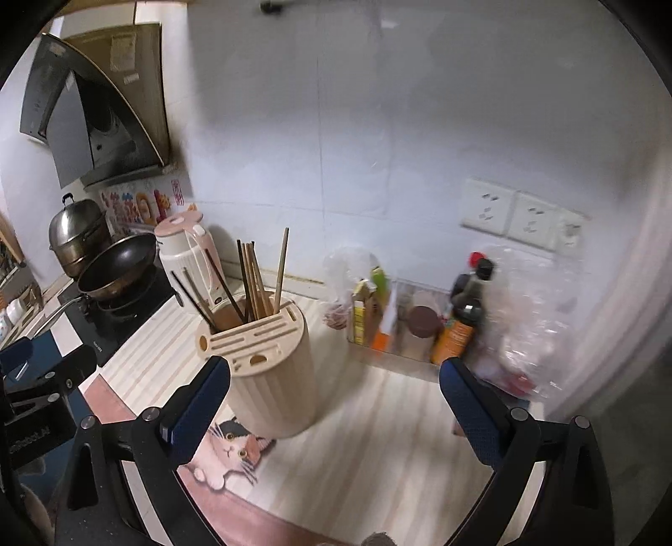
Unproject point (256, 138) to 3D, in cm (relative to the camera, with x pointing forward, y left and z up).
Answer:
(45.4, 16.3, 29.9)

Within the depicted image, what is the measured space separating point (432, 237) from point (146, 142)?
0.674 m

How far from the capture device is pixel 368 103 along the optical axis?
34.9 cm

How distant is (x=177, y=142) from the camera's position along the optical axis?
0.516 metres

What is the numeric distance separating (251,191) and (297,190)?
12.0cm

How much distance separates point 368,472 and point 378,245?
0.413 m

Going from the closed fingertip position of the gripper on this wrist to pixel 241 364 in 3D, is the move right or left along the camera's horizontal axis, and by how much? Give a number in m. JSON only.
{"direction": "left", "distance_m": 0.104}

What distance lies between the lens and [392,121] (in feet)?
1.168

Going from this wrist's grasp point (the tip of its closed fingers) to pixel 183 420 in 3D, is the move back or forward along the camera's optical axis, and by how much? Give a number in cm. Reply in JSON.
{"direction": "back", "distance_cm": 6.1}

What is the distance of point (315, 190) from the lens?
0.486 m

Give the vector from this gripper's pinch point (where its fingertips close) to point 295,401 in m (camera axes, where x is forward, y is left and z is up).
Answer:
(0.191, 0.056, -0.118)

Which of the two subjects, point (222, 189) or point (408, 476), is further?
point (222, 189)

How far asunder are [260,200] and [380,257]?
0.292 m

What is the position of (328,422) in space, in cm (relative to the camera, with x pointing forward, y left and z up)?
(39.3, 1.4, -22.9)

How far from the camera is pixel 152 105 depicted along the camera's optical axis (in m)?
0.409

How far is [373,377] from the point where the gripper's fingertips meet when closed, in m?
0.366

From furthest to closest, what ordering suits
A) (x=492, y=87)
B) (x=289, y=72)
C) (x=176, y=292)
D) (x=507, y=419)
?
(x=176, y=292), (x=289, y=72), (x=492, y=87), (x=507, y=419)

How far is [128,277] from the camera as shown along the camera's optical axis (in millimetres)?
523

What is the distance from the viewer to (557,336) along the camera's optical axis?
32.9 cm

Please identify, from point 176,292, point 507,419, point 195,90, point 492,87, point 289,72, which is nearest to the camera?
point 507,419

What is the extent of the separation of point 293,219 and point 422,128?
32.5 cm

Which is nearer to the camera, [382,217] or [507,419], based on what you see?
[507,419]

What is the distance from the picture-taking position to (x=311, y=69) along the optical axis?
0.335 m

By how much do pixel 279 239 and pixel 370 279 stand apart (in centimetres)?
25.7

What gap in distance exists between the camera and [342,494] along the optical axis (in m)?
0.293

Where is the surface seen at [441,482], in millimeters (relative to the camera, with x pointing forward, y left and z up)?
(295, -163, -306)

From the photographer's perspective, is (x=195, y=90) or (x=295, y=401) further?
(x=195, y=90)
